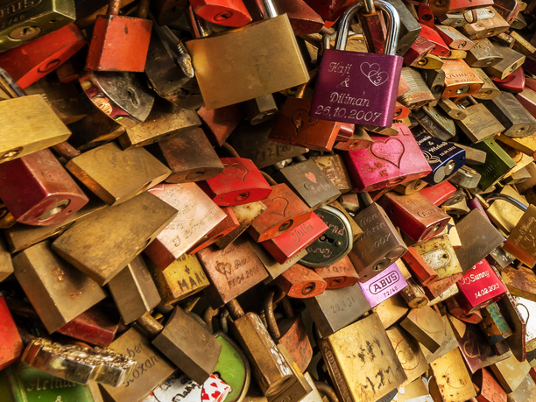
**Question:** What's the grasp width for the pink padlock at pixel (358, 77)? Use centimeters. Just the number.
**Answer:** 3.7

